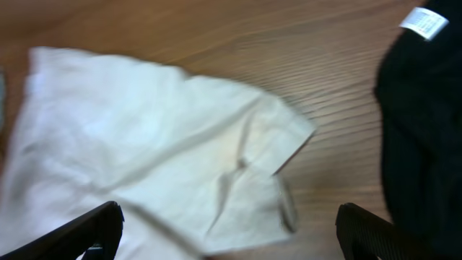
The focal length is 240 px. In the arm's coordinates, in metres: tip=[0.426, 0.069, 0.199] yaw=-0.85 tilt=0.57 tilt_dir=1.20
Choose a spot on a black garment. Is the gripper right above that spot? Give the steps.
Black garment: at (419, 80)
Spot straight below the gripper: (276, 169)
Gap right in the picture ~ 0.150 m
Gap up in the picture ~ 0.098 m
Picture right, in the arm's axes = (cos(yaw), sin(yaw)) = (cos(-0.85), sin(-0.85)) = (0.660, -0.751)
Picture up, in the arm's axes = (-sin(yaw), cos(yaw)) = (0.751, 0.660)
Move = gap right * picture right + gap up * picture up = 0.150 * (0.660, -0.751) + 0.098 * (0.751, 0.660) = (0.173, -0.048) m
Target = tip + move = (0.426, 0.069) + (0.173, -0.048) = (0.599, 0.021) m
Length of the move = sqrt(0.173**2 + (-0.048)**2) = 0.180 m
Lined up (within 0.02 m)? 0.180 >= 0.02, so no
